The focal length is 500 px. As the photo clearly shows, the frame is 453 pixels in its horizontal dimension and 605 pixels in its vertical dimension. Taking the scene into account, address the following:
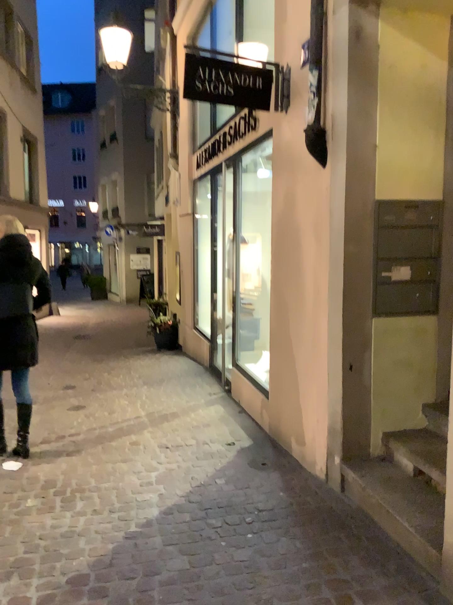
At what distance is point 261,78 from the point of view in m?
3.45

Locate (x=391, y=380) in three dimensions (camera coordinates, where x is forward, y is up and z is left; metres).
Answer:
(2.95, -0.50, -0.98)

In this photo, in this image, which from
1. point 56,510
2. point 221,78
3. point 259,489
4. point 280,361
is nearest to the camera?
point 56,510

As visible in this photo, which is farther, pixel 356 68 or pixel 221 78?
pixel 221 78

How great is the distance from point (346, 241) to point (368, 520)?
150 centimetres

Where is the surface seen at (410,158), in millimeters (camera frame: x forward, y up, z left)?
(2816, 772, -1041)

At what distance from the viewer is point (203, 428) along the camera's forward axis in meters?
4.25

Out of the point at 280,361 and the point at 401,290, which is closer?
the point at 401,290

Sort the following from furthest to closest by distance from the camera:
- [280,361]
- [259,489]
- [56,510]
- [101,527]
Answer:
[280,361] → [259,489] → [56,510] → [101,527]

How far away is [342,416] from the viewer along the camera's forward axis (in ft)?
9.60

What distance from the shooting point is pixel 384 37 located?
2.71 metres

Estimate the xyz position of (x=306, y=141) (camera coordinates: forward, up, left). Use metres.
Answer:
(2.94, 0.90, -0.48)

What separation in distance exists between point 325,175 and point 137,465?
229 cm

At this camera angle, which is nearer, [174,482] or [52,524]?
[52,524]

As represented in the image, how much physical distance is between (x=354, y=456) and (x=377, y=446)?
15 centimetres

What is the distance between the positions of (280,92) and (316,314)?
1.58 metres

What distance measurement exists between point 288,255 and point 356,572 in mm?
1938

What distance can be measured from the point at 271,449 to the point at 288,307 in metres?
1.08

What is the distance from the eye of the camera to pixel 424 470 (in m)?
2.56

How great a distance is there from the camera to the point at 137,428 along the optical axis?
4250 millimetres

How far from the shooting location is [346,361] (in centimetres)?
291

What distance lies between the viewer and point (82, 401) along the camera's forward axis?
16.2 ft

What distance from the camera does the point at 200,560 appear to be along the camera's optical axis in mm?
2312
